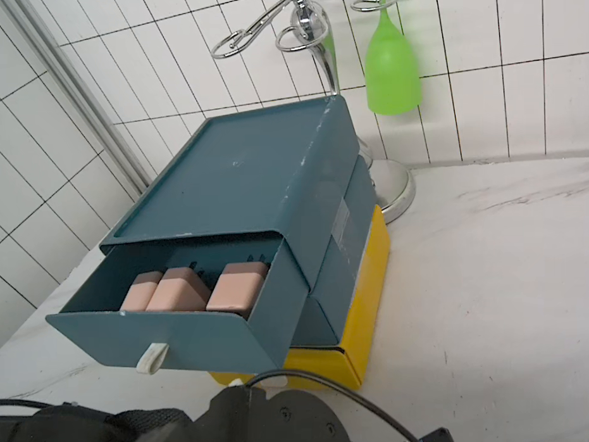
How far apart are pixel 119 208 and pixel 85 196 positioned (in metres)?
0.074

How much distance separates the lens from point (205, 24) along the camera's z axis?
2.410 ft

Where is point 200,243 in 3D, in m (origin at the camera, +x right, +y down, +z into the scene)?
(-0.080, 0.019, 0.418)

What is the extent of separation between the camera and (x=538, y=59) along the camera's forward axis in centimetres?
53.7

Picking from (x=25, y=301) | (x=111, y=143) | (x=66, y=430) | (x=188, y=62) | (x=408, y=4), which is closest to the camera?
(x=66, y=430)

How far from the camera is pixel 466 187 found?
616 mm

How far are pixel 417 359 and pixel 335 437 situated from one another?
274 millimetres

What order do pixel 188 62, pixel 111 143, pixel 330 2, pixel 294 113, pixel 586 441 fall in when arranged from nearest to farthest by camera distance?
pixel 586 441 < pixel 294 113 < pixel 330 2 < pixel 188 62 < pixel 111 143

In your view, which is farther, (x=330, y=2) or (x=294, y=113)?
(x=330, y=2)

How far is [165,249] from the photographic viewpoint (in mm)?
445

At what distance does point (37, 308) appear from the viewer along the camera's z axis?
2.745 feet

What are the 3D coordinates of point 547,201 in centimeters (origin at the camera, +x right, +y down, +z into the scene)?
(34.9, -2.5, 52.6)

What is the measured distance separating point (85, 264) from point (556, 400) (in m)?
0.803

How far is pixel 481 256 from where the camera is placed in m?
0.510

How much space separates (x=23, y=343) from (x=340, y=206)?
59.6cm

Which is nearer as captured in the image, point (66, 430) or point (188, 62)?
point (66, 430)

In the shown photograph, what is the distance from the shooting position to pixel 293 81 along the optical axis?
2.419 feet

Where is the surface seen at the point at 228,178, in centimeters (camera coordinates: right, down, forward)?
(-5.7, -3.8, 42.3)

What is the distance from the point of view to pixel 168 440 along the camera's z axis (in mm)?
98

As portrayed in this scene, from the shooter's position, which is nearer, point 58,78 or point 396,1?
point 396,1

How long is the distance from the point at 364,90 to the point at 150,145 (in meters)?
0.502

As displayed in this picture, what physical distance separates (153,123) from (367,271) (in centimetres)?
62.0

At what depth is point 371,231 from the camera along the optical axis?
508 millimetres
